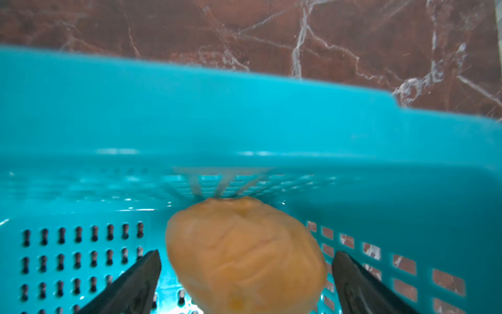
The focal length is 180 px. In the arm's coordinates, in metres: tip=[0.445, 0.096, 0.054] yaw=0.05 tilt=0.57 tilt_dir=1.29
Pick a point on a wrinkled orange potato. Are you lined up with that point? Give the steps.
Wrinkled orange potato: at (246, 258)
Where the gripper would land: (246, 259)
Error right in the picture ≈ -0.004 m
Error up in the picture ≈ 0.008 m
Picture right, in the arm's axes = (cos(yaw), sin(yaw)) = (cos(0.05), sin(0.05)) = (0.999, 0.050)
Picture up, in the arm's axes = (-sin(yaw), cos(yaw)) = (-0.050, 0.999)
Move = error right · picture right + error up · picture up = -0.004 · (0.999, 0.050) + 0.008 · (-0.050, 0.999) = (-0.004, 0.008) m
Goal = tip + move = (0.445, 0.096) + (-0.004, 0.008) = (0.441, 0.104) m
Distance to move = √((-0.004)² + 0.008²) = 0.009 m
Lined up (within 0.02 m)? 0.009 < 0.02, so yes
